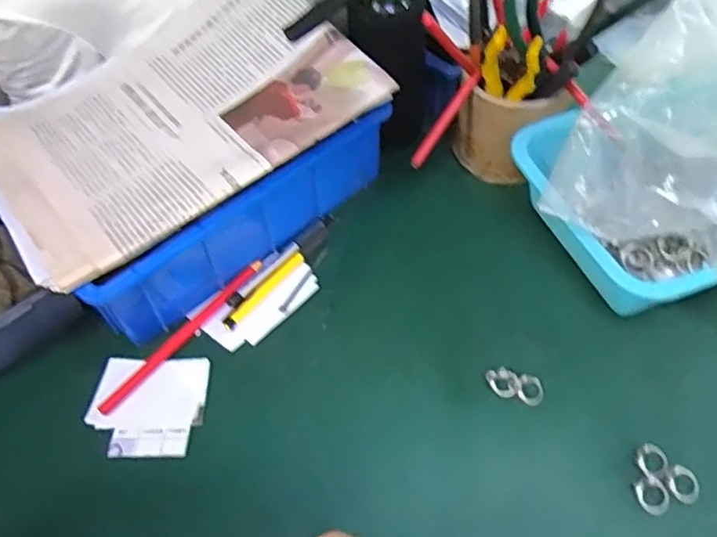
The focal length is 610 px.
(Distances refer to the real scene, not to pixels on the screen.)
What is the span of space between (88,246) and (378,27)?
295 mm

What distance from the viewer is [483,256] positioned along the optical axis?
540 millimetres

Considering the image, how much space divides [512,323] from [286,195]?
21.0 centimetres

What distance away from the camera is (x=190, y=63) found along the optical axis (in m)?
0.52

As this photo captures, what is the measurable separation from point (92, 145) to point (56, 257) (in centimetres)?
11.6

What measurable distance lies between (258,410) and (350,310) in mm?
107

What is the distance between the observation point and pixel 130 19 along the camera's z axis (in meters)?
0.96

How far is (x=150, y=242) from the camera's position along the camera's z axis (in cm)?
42.5

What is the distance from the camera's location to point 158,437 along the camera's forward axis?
0.44 m

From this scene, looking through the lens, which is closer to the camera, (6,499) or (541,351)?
(6,499)

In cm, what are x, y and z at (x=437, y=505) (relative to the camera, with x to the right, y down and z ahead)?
(5.3, 15.9, 40.9)

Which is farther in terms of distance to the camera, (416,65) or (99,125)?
(416,65)

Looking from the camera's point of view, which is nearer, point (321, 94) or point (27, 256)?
point (27, 256)

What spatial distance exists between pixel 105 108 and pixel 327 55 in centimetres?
18.8

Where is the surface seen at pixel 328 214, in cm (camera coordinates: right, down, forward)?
(-2.7, -4.9, 55.8)

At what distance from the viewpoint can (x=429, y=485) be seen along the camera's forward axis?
0.42 metres

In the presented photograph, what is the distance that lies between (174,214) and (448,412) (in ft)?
0.79

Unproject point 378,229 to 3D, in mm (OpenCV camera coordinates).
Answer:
(19, -35, 554)

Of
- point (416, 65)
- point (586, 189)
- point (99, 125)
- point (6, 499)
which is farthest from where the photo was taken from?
point (416, 65)

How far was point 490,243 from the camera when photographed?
1.803 feet

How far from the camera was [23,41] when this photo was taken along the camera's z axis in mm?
875

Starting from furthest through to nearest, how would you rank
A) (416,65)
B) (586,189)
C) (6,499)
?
(416,65)
(586,189)
(6,499)

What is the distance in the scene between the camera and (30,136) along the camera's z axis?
0.50 metres
